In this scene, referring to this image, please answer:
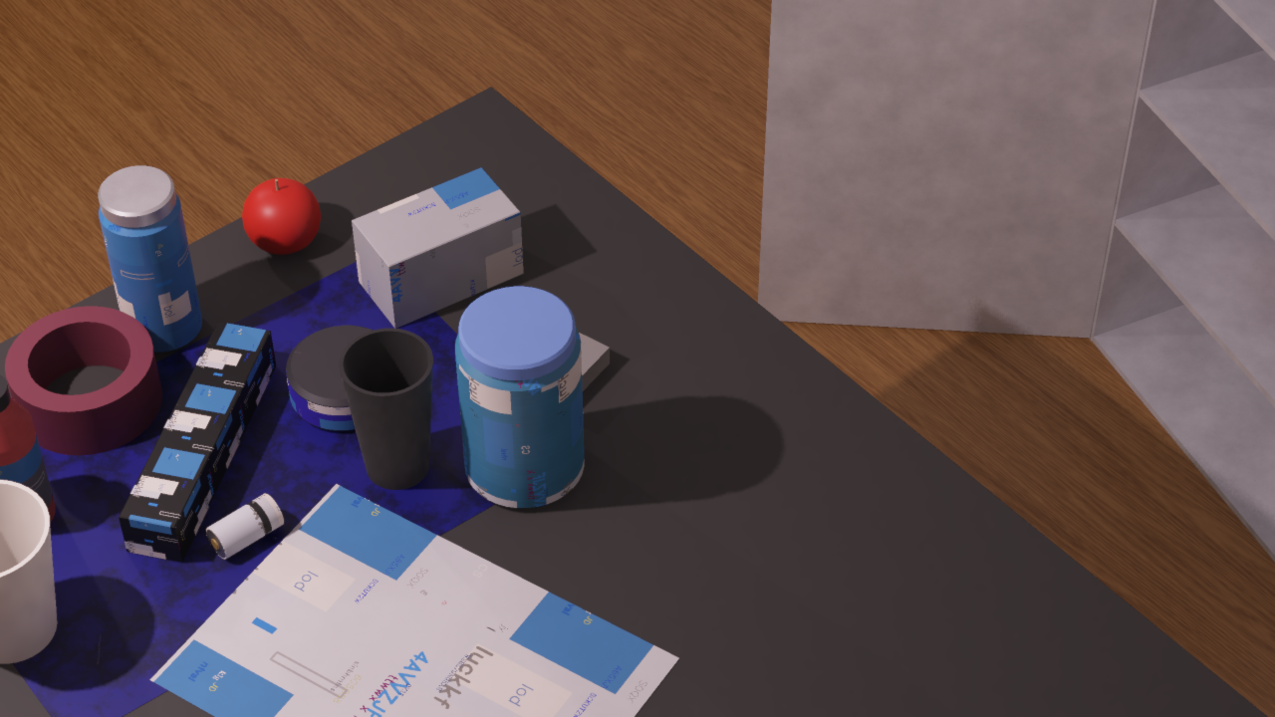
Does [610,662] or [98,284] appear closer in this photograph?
[610,662]

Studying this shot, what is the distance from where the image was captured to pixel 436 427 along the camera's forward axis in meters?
1.84

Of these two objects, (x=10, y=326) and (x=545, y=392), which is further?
(x=10, y=326)

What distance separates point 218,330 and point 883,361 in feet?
4.07

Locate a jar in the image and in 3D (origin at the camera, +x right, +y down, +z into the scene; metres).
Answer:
(150,254), at (-0.361, -0.077, 1.809)

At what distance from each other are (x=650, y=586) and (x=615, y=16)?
1.78 m

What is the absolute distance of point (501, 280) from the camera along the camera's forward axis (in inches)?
76.35

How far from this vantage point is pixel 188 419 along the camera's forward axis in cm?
178.8

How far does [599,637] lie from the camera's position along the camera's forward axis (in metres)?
1.70

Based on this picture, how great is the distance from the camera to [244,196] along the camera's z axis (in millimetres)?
3135

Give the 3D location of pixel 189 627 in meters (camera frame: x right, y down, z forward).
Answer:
(-0.313, 0.188, 1.706)

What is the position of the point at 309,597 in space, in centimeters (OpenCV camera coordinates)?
(-23.2, 16.9, 172.3)

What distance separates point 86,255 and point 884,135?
1026 mm

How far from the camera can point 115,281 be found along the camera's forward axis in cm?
184.7

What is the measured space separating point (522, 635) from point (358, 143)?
1.60 metres

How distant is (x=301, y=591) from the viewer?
5.669ft

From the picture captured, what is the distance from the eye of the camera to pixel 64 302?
3.00 meters
